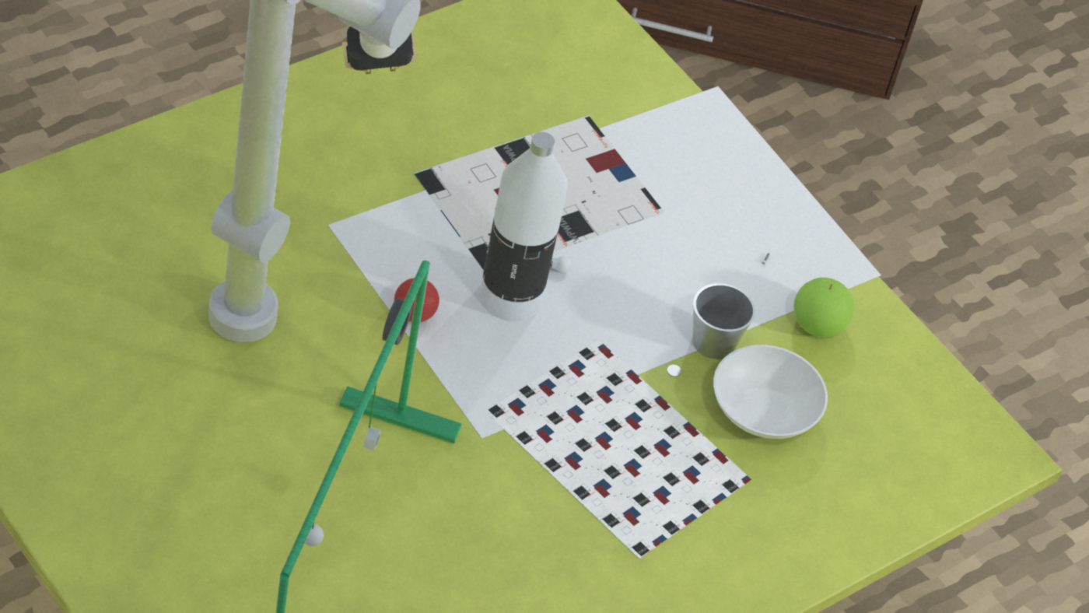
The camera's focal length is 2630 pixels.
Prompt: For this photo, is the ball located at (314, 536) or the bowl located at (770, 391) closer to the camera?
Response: The ball is closer.

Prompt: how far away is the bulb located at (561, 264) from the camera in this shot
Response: The camera is 12ft from the bulb located at (561, 264).

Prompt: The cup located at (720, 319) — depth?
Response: Depth: 12ft.

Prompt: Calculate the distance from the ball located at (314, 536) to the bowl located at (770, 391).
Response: Around 3ft.

